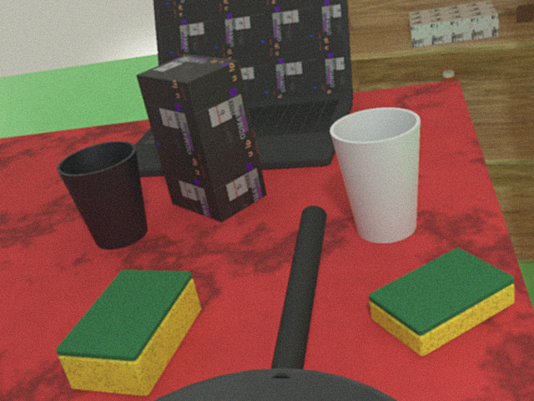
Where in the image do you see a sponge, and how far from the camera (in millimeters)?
[130,332], 516 millimeters

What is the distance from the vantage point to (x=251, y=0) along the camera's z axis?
1.00m

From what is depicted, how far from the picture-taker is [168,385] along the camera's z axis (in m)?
0.52

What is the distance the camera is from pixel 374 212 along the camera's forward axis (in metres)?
0.62

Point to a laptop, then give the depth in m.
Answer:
[275, 70], 0.996 m

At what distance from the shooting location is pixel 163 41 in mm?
1044

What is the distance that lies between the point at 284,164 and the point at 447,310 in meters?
0.37

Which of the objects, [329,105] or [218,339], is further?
[329,105]

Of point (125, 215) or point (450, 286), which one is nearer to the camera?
point (450, 286)

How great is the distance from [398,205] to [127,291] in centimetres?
25.2

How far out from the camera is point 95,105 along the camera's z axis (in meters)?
4.18

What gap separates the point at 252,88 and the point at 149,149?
187mm

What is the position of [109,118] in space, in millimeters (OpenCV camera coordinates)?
(-908, -474, 3899)

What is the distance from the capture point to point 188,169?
73.0 cm

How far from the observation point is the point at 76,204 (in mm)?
704

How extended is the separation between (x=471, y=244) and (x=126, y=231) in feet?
1.15

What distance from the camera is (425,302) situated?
0.51 m

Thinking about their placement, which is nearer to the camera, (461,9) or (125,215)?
(125,215)

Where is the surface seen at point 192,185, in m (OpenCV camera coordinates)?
(-0.082, -0.017, 0.740)
